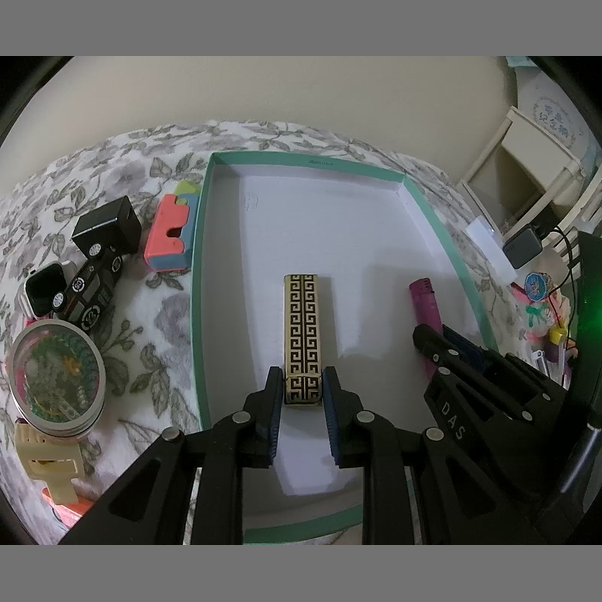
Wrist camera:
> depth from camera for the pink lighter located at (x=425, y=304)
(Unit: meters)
0.163 m.
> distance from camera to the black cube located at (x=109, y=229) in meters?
0.116 m.
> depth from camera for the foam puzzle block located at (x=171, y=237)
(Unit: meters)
0.143 m.
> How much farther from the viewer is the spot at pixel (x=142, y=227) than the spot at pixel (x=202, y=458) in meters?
0.097 m.
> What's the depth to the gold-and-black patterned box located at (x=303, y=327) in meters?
0.133 m.
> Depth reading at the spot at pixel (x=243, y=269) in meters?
0.160 m.
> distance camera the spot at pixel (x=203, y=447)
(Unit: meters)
0.065 m.
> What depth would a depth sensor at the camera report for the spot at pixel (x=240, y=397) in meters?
0.125 m.
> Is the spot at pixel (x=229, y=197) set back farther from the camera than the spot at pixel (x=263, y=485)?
Yes.
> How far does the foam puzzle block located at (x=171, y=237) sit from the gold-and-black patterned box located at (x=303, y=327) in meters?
0.115 m.
